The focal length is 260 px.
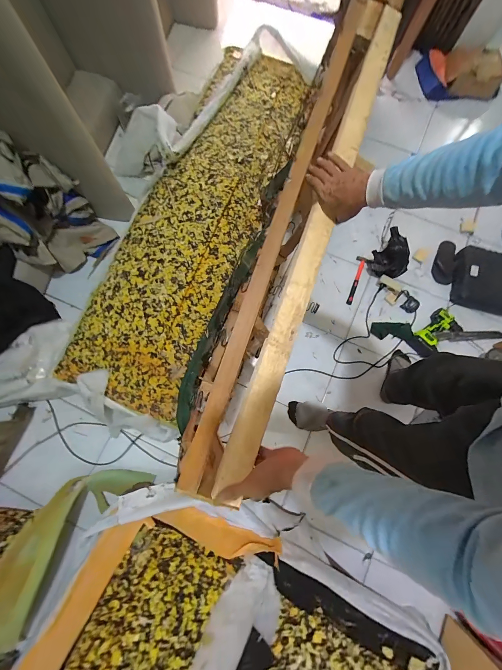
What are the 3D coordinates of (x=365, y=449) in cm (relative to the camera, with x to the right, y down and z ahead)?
(28.5, 28.6, 65.9)

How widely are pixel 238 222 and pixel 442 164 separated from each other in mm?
909

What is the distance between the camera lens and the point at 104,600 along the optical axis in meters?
0.862

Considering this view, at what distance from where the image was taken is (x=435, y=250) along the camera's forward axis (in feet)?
4.557

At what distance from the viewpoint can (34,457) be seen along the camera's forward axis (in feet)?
3.604

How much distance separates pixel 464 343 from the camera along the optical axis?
4.031ft

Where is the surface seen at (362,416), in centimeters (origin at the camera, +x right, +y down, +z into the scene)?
(31.9, 23.1, 75.2)

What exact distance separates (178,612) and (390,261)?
61.79 inches

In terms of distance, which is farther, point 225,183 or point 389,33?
point 225,183

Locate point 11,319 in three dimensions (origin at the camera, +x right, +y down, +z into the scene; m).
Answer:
(-1.012, -0.065, 1.117)

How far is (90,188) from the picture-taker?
116.3 cm

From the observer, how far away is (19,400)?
109.5 cm

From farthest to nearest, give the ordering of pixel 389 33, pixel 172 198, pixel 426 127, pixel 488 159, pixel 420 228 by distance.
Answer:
pixel 426 127, pixel 420 228, pixel 172 198, pixel 389 33, pixel 488 159

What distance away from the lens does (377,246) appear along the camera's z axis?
1.422 metres

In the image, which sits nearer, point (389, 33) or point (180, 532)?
point (389, 33)

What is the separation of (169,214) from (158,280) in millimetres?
313

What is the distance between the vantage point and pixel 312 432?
114.6 centimetres

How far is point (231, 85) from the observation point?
4.412 ft

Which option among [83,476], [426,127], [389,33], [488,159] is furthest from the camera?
[426,127]

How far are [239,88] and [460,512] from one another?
1.809 m

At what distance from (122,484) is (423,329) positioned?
4.888 ft

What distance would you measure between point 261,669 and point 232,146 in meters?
2.046

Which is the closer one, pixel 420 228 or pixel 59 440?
pixel 59 440
